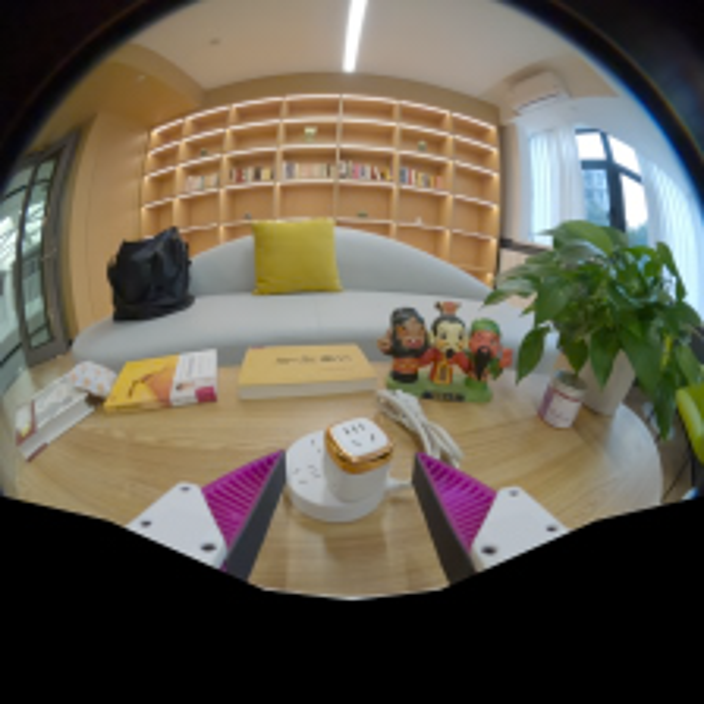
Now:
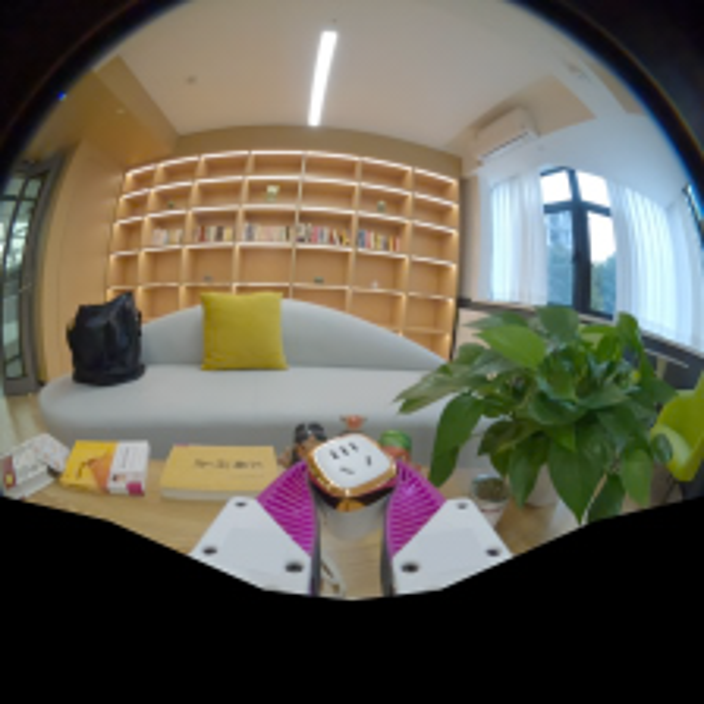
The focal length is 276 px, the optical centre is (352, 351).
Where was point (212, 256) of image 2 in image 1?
[251, 196]
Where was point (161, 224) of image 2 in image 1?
[195, 172]
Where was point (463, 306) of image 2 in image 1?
[505, 246]
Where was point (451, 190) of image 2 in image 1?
[489, 135]
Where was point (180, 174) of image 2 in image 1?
[211, 124]
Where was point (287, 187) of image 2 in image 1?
[325, 128]
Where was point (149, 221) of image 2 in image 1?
[181, 170]
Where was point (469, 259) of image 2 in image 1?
[511, 201]
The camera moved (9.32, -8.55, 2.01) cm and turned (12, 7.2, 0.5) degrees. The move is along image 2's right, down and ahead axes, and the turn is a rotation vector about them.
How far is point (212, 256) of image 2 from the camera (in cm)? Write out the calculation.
Same point in image 1: (251, 196)
Lens distortion: too large to triangulate
Depth by eye ≈ 240.4 cm
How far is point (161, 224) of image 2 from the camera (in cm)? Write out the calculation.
Same point in image 1: (195, 172)
Lens distortion: too large to triangulate
Depth by eye ≈ 219.7 cm
